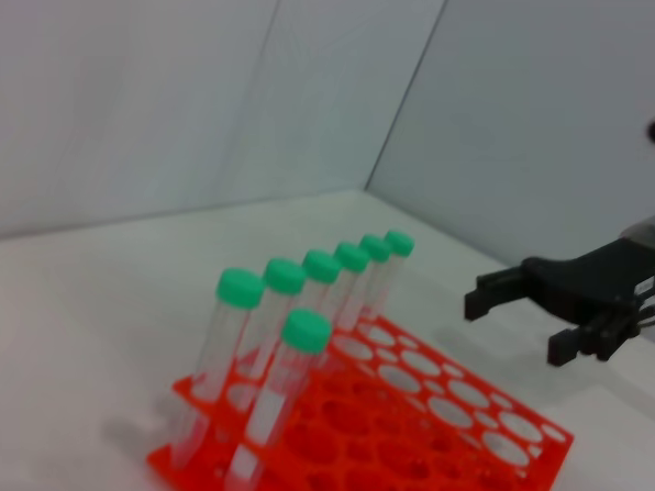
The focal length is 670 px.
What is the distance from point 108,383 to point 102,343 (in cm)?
4.0

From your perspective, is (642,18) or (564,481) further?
(642,18)

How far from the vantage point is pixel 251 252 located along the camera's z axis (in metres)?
0.634

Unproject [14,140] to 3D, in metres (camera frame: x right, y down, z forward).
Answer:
(-0.210, -0.071, 0.451)

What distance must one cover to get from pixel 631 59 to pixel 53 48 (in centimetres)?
68.9

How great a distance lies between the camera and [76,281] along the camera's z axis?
1.531 ft

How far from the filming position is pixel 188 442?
0.326 m

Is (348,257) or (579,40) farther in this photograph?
(579,40)

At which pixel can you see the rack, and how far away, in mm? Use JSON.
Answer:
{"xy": [407, 436], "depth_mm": 354}

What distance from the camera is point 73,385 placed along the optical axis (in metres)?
0.369

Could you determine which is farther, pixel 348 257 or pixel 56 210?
pixel 56 210

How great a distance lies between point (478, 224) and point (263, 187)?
351mm

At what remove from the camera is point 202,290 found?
1.726 feet

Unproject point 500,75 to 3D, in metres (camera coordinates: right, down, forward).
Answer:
(0.231, -0.228, 0.911)

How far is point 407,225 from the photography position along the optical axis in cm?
93.2

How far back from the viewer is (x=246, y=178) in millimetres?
723

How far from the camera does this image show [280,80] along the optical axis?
682 millimetres

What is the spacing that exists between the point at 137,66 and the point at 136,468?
0.309m
